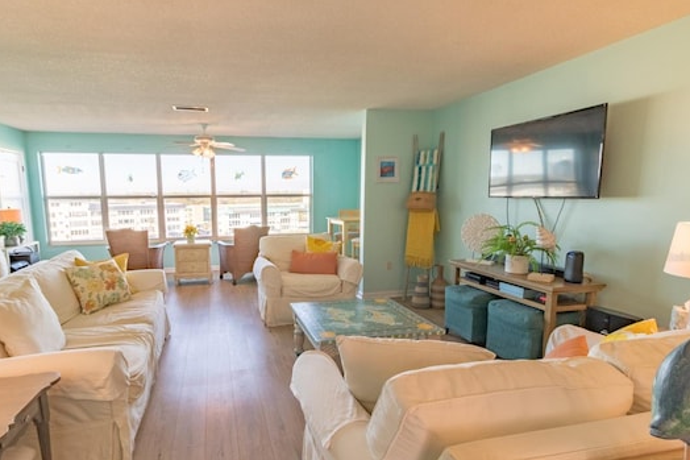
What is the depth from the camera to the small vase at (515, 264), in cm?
306.2
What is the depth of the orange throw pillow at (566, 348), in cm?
145.8
